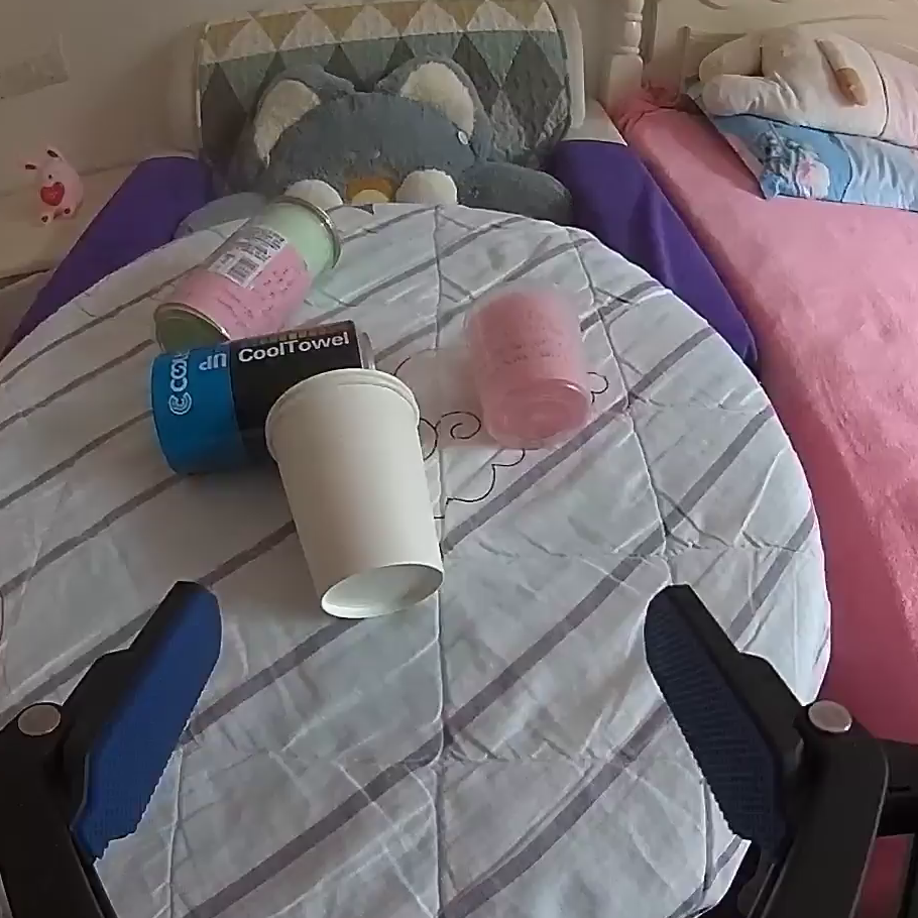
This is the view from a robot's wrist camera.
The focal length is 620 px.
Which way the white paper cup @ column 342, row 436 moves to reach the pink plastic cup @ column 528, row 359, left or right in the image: right.
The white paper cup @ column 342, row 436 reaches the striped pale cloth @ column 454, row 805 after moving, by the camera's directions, 4.6 cm to the right, 14.1 cm down and 5.6 cm back.
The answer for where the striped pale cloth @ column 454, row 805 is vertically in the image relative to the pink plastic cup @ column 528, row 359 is down.
